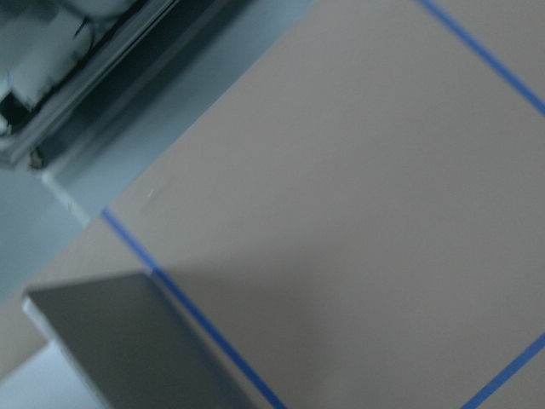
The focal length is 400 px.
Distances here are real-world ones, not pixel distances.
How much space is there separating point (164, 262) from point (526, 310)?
358 millimetres

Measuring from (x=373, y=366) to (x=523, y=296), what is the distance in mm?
160

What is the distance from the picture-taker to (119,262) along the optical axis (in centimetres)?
39.9

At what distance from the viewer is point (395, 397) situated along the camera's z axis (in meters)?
0.389

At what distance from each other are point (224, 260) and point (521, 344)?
0.988ft

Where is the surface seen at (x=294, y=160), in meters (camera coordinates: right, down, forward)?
(0.021, -0.045, 0.389)

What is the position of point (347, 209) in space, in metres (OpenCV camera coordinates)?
(0.073, 0.003, 0.387)

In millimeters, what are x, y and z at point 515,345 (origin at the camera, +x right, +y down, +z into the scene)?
(236, 135, 383)

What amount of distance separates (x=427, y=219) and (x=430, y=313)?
0.092 meters

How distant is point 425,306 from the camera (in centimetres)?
38.6

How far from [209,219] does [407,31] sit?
0.266 metres

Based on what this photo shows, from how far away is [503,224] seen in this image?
1.249ft

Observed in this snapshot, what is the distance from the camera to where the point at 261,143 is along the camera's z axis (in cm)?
39.0

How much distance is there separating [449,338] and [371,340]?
75 mm

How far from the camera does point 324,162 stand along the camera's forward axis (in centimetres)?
38.7

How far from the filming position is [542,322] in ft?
1.250

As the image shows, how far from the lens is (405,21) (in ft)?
1.251

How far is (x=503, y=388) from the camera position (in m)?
0.384
